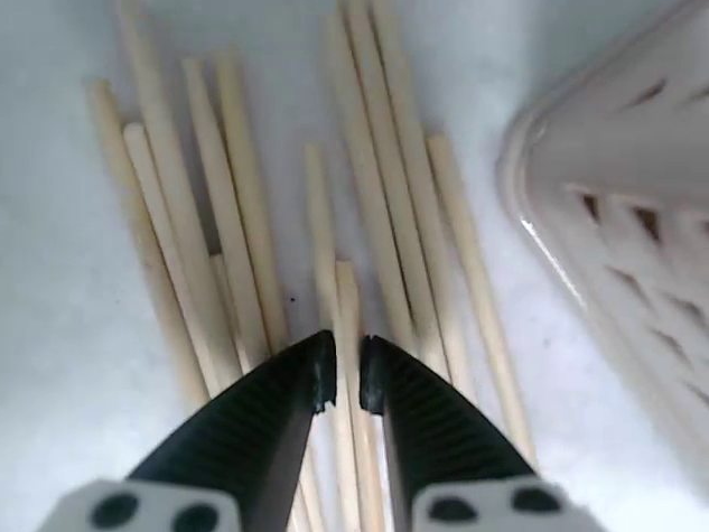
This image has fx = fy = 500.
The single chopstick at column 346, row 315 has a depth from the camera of 5 inches.
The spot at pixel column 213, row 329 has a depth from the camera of 5 inches.
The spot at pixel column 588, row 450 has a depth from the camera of 6 inches.
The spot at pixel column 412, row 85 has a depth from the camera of 5 inches.
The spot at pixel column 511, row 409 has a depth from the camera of 6 inches.
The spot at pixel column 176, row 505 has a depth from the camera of 3 inches.
